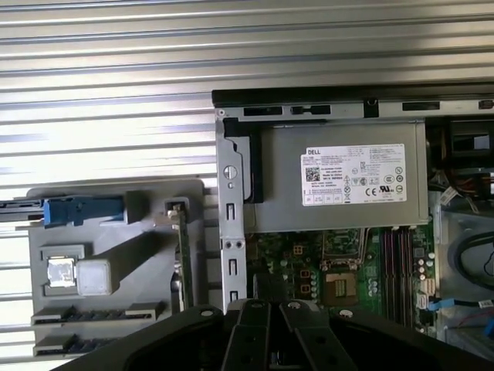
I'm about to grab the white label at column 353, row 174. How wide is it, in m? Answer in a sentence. The estimated width of the white label at column 353, row 174 is 0.042 meters.
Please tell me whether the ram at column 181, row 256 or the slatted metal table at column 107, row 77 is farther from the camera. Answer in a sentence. Comparing the ram at column 181, row 256 with the slatted metal table at column 107, row 77, the object at greater depth is the slatted metal table.
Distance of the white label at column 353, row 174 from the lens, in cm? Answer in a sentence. Along the camera's viewing axis, the white label at column 353, row 174 is 22.4 centimeters out.
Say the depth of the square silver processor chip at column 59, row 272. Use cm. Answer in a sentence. The square silver processor chip at column 59, row 272 sits 36.0 centimeters from the camera.
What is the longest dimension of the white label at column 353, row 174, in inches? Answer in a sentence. At full length, the white label at column 353, row 174 measures close to 3.0 inches.
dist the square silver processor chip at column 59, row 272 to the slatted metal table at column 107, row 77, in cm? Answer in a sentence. The segment joining the square silver processor chip at column 59, row 272 and the slatted metal table at column 107, row 77 has a length of 24.3 centimeters.
